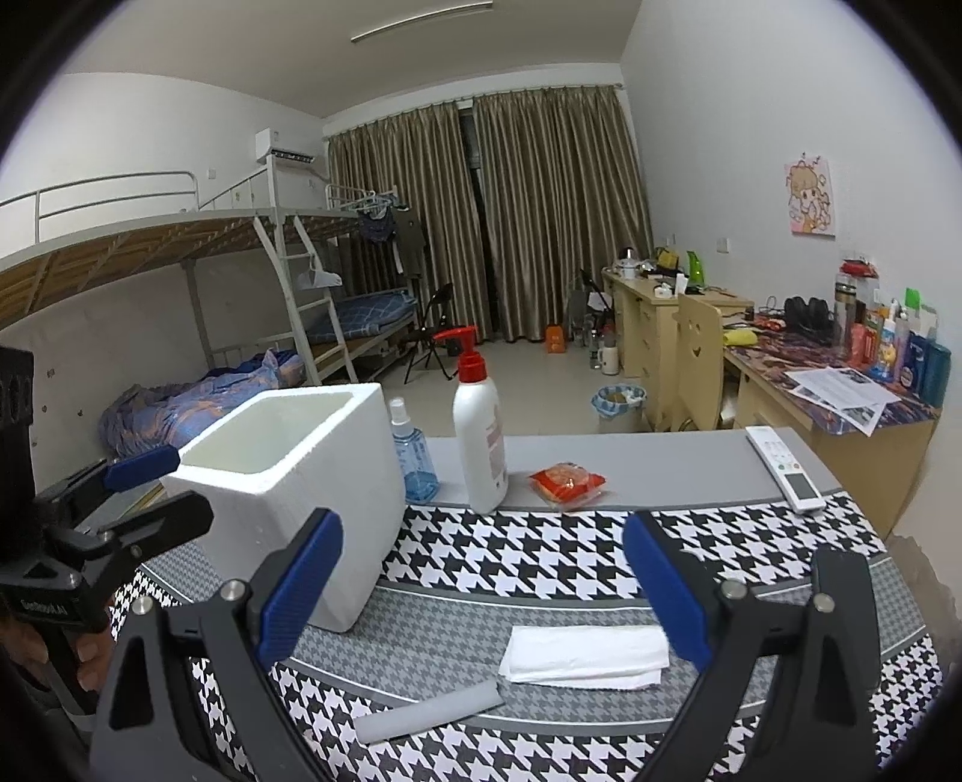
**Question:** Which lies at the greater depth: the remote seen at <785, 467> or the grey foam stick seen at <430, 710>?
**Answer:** The remote

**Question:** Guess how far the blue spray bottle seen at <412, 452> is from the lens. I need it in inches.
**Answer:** Approximately 16.0 in

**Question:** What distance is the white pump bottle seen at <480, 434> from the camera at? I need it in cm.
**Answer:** Approximately 35.7 cm

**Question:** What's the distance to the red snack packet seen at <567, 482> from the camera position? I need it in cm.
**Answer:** Approximately 38.8 cm

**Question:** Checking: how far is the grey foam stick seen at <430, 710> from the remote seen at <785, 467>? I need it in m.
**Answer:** Approximately 0.455 m

